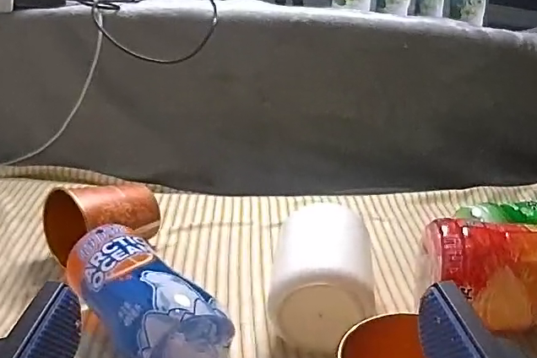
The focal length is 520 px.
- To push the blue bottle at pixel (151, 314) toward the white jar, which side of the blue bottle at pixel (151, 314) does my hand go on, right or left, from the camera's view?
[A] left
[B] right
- A
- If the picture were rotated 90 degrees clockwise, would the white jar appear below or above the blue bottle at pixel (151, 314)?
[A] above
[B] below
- B
